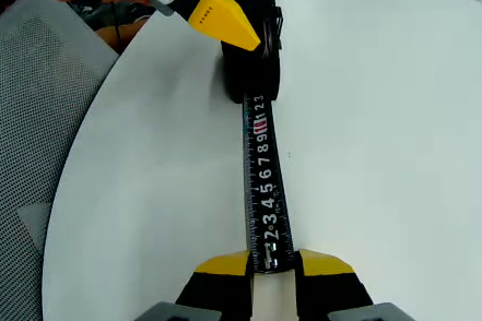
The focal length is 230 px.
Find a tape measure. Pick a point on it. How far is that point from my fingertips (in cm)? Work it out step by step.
Where the fingertips would meet: at (275, 248), depth ≈ 12.5 cm
Tape measure: at (270, 239), depth ≈ 11.7 cm
Ahead = object depth - fingertip depth = 11.7 - 12.5 = -0.8 cm
Right of the fingertips ≈ -0.3 cm
Down from the fingertips ≈ -0.9 cm
Total distance = √(ahead² + right² + down²) = √((-0.8)² + (-0.3)² + (-0.9)²) = 1.2 cm
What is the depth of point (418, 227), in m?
0.125
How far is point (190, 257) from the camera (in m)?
0.129
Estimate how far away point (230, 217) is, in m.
0.143
